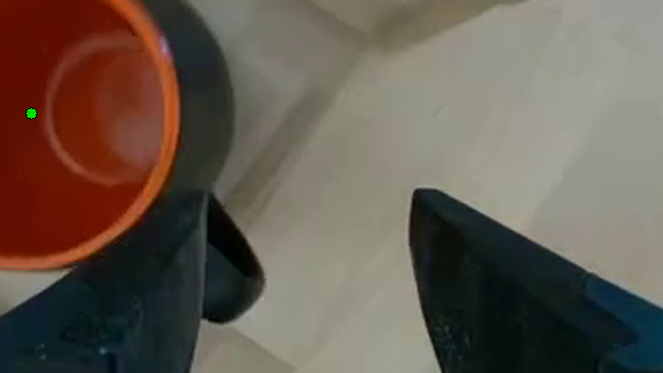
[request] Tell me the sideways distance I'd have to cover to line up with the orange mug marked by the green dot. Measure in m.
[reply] 0.088 to the left
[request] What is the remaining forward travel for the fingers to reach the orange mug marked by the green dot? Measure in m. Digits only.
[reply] 0.123
